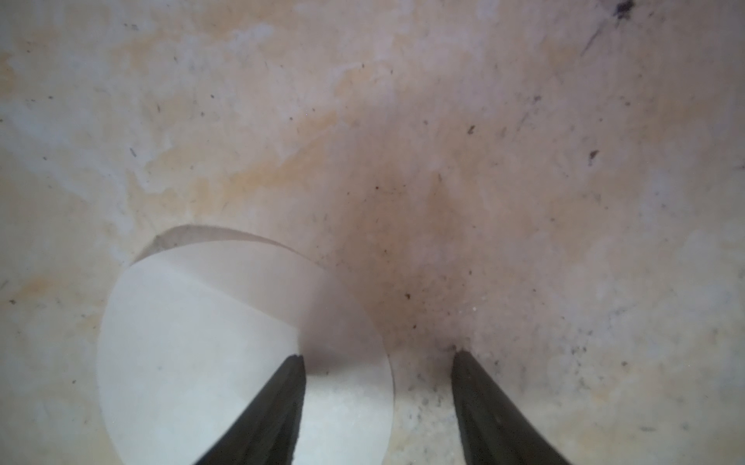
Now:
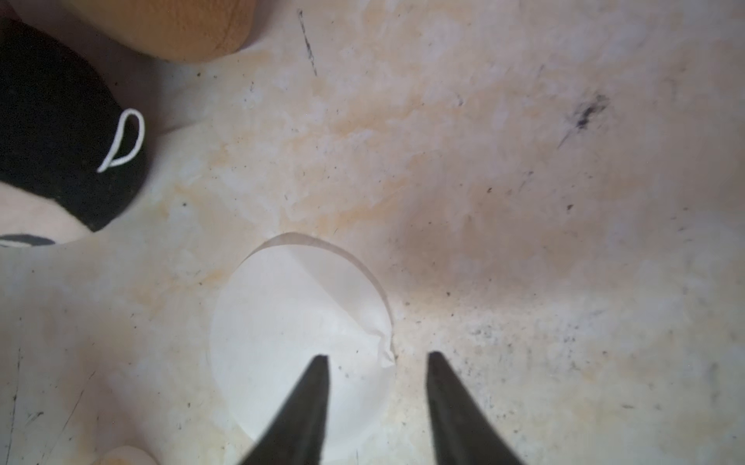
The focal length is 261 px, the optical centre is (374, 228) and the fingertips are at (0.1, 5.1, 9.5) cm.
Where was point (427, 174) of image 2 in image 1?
[370, 104]
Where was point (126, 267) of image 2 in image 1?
out of view
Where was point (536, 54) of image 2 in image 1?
out of view
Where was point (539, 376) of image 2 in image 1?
[535, 401]
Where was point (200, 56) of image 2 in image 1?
out of view
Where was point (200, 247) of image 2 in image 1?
[0, 243]
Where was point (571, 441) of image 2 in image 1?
out of view
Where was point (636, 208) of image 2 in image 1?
[691, 153]
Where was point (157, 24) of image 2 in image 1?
out of view
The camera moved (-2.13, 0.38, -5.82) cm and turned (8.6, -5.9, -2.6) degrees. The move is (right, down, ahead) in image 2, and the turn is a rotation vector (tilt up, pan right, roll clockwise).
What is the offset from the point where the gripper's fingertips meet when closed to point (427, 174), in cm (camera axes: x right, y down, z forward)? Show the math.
In image 1: (370, 104)
Lens distortion: small
Without the rotation = (370, 104) rotated by (-8.6, 5.9, 2.6) degrees = (401, 149)
Parallax in x = 401 - 427 = -26 px
Pixels from centre = 401 - 374 = 27 px
Depth = (focal length × move right - pixels from centre × move ahead) / parallax = (261 × (-2.13) - 27 × (-5.82)) / (-26) = (-555.93 - (-157.14)) / (-26) = -398.79 / (-26) = 15.3 cm
Right of the camera ≈ 3.1 cm
Down from the camera ≈ -3.0 cm
Offset = (right, down, depth) - fingertips = (3.1, -3.0, 15.3) - (0.1, 5.1, 9.5) = (3.0, -8.1, 5.8) cm
Between the fingers? no
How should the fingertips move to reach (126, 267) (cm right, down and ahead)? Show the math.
In image 1: out of view, so can't triangulate
Depth ≈ 18.4 cm
Right of the camera ≈ -17.6 cm
Down from the camera ≈ 2.6 cm
Offset = (right, down, depth) - fingertips = (-17.6, 2.6, 18.4) - (0.1, 5.1, 9.5) = (-17.7, -2.5, 8.9) cm
Between the fingers? no
